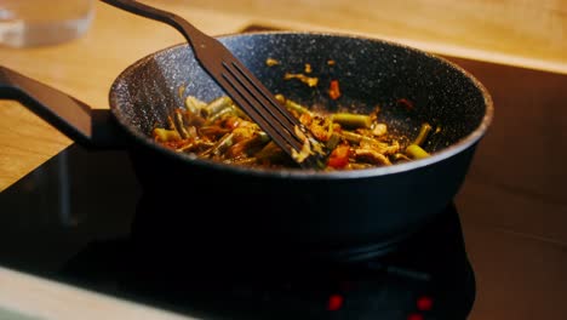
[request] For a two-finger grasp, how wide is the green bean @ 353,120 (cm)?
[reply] 1.1
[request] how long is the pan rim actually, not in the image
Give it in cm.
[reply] 23.7
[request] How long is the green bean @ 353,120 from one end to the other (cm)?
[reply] 3.1
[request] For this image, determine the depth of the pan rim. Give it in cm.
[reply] 68.4
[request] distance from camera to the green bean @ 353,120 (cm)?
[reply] 92.2
